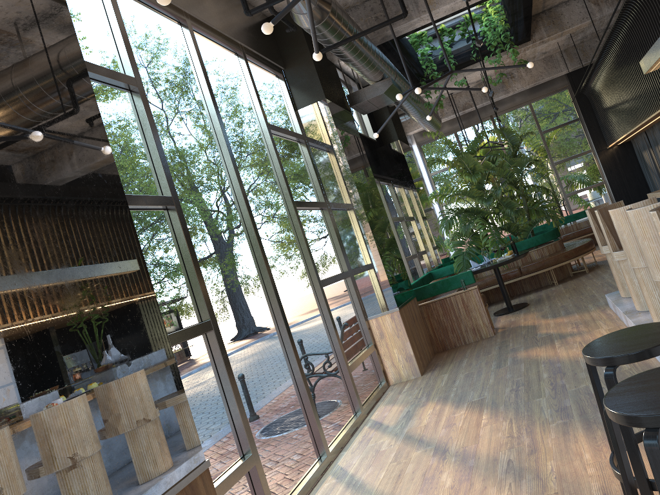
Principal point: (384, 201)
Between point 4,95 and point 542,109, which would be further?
point 542,109

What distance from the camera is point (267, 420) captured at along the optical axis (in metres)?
3.86

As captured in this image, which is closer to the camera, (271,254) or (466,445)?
(466,445)

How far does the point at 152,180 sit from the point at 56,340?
5.76 ft

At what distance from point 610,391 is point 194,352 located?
7.90 feet

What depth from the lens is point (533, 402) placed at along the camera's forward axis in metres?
4.16

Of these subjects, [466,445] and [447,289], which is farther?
[447,289]

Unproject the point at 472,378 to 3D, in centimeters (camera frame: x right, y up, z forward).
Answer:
(83, -167, 540)

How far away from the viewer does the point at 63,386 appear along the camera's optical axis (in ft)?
6.32

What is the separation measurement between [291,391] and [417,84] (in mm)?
6924

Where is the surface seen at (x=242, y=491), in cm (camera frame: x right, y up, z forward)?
(-83, -169, 334)

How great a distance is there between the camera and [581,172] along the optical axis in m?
13.7

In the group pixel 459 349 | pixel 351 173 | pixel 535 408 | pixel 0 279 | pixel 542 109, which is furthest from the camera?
pixel 542 109

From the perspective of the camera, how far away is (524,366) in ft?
17.1

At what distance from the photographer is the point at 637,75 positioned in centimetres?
890

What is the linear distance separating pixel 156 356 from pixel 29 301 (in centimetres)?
63

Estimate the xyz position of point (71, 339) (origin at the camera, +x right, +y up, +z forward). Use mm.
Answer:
(-1106, -489, 2025)

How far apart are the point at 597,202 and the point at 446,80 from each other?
9.08 m

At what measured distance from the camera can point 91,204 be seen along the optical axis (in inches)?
92.7

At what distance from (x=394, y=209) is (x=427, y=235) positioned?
0.77 meters

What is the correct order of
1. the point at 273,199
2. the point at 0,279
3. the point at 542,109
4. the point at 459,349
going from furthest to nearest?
the point at 542,109
the point at 459,349
the point at 273,199
the point at 0,279

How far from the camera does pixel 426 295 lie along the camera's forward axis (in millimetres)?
7263

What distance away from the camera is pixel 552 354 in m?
5.28
